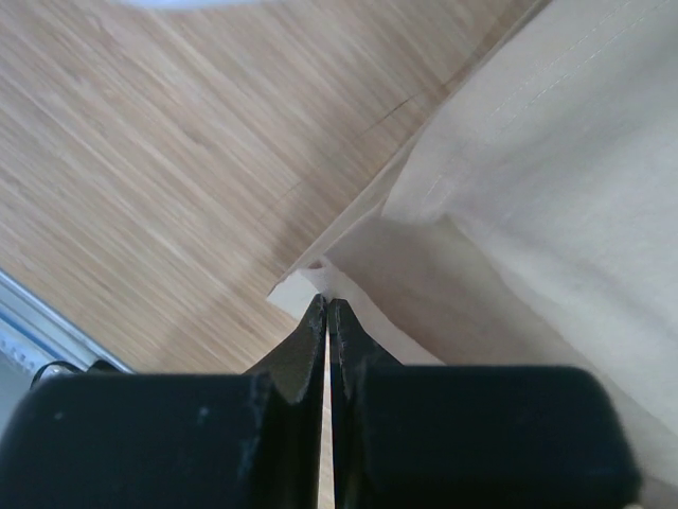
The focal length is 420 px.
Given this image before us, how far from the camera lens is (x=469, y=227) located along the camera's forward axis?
188 mm

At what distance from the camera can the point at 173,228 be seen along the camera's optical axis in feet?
0.823

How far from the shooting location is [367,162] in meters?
0.187

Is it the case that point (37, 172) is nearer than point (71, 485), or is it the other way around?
point (71, 485)

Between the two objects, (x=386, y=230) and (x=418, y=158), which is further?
(x=386, y=230)

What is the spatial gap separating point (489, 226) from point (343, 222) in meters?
0.069

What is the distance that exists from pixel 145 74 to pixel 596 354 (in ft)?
0.849

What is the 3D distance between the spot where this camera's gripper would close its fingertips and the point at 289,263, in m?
0.091

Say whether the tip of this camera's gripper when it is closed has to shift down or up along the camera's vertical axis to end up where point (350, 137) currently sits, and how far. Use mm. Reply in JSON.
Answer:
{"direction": "up", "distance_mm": 71}

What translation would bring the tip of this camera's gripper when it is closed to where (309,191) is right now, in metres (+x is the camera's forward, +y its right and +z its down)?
(0.056, -0.011, -0.050)

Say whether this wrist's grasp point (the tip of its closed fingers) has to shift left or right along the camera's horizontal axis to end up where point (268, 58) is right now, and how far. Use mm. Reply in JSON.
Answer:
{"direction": "left", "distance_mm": 27}

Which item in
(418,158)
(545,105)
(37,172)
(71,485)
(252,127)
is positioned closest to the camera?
(71,485)

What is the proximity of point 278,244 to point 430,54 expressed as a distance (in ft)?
0.404

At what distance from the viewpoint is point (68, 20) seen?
196mm

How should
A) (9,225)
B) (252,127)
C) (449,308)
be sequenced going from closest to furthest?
1. (252,127)
2. (449,308)
3. (9,225)

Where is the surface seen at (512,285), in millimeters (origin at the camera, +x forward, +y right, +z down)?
(197, 82, 14)

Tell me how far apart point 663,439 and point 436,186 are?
0.185 m

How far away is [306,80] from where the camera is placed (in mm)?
175

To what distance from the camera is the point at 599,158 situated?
0.512 feet

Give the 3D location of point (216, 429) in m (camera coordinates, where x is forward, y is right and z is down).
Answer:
(0.031, -0.009, 0.013)

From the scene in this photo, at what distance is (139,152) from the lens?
0.744 feet

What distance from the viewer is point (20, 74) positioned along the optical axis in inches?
8.80

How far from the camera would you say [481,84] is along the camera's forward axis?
15.5 centimetres

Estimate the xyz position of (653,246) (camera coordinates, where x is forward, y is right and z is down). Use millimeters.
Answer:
(166, 127, -4)

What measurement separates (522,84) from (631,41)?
0.110ft

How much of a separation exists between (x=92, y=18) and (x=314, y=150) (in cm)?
12.0

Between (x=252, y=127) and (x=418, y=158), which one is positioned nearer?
(x=418, y=158)
